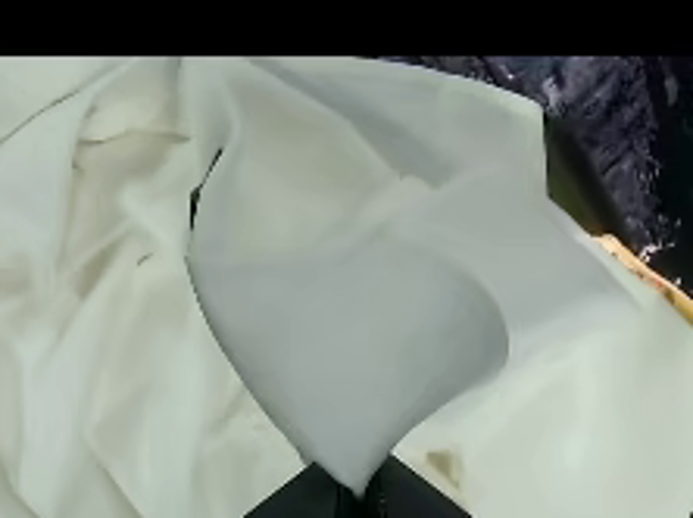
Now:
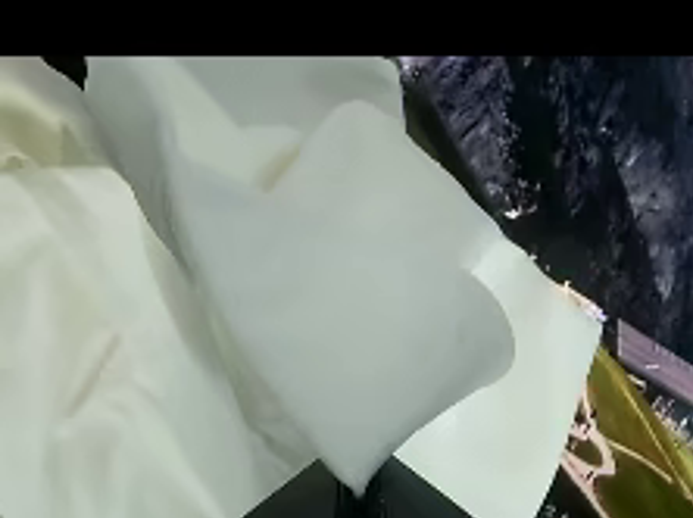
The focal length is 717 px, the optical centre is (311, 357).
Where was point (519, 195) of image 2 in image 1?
[660, 230]
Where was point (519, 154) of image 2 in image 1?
[660, 190]
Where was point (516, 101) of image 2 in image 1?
[660, 139]
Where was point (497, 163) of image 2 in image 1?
[638, 198]
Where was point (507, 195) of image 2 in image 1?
[647, 229]
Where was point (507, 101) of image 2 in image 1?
[651, 138]
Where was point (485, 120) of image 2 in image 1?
[628, 156]
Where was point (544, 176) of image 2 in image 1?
[684, 212]
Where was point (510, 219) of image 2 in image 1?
[649, 253]
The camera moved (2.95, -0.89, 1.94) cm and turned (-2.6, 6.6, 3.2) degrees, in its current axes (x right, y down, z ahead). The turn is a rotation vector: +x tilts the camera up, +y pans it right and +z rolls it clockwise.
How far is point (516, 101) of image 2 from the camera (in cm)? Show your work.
In image 1: (660, 139)
Lens distortion: small
With the camera's turn undone = (660, 139) rotated by (2.6, -6.6, -3.2) degrees = (554, 98)
Shift in x = 554 − 516 = 38 px
Pixels from centre = 554 − 311 = 243 px
Depth = (focal length × move right − pixels from centre × move ahead) ÷ shift = (717 × 2.95 − 243 × 1.94) ÷ 38 = (2115.15 − 471.42) ÷ 38 = 1643.73 ÷ 38 = 43.3 cm
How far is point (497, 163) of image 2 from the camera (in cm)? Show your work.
In image 1: (638, 198)
Lens distortion: small
With the camera's turn undone = (638, 198) rotated by (2.6, -6.6, -3.2) degrees = (536, 156)
Shift in x = 536 − 497 = 39 px
Pixels from centre = 536 − 311 = 225 px
Depth = (focal length × move right − pixels from centre × move ahead) ÷ shift = (717 × 2.95 − 225 × 1.94) ÷ 39 = (2115.15 − 436.5) ÷ 39 = 1678.65 ÷ 39 = 43.0 cm
